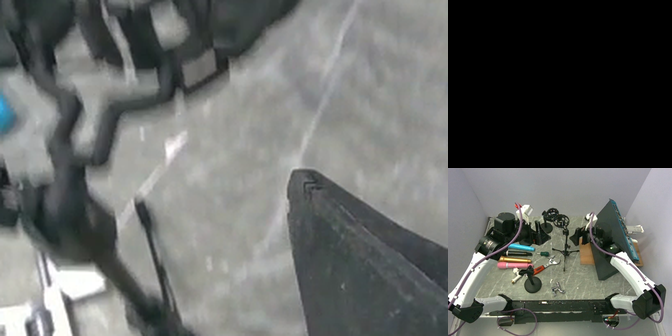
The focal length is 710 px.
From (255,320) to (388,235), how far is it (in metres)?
0.379

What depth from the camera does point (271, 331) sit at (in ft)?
1.552

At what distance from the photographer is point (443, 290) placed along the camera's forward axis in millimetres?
87

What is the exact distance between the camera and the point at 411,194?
0.500m

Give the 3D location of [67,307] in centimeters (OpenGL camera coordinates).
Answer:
(-10.6, -9.3, -48.2)

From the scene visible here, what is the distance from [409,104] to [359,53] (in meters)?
0.054

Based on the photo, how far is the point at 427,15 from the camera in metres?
0.552

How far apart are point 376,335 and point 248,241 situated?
400 mm

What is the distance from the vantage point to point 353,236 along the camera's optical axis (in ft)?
0.353

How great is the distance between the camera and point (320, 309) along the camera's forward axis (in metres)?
0.126

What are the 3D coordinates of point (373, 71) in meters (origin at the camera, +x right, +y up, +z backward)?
(0.108, 0.073, -0.539)

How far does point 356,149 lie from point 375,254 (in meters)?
0.424

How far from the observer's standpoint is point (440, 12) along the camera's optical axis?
553 millimetres

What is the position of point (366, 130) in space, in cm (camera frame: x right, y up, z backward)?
(9.9, 2.8, -52.0)

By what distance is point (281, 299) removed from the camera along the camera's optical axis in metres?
0.480

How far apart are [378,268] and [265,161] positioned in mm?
422

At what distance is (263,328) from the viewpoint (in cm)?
47.5

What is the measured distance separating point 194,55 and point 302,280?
99 mm
